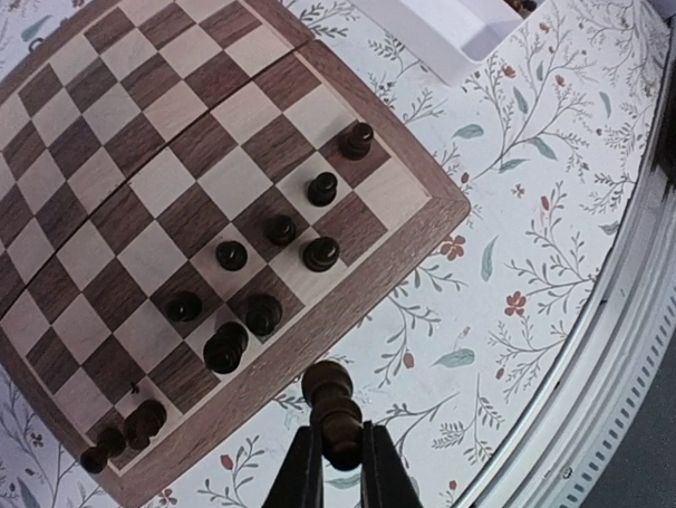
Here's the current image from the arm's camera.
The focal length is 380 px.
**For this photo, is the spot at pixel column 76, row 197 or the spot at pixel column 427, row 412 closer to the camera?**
the spot at pixel column 76, row 197

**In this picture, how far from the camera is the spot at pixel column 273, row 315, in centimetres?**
18.8 centimetres

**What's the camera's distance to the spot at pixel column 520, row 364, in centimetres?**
24.1 centimetres

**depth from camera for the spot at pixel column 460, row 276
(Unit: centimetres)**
23.9 centimetres

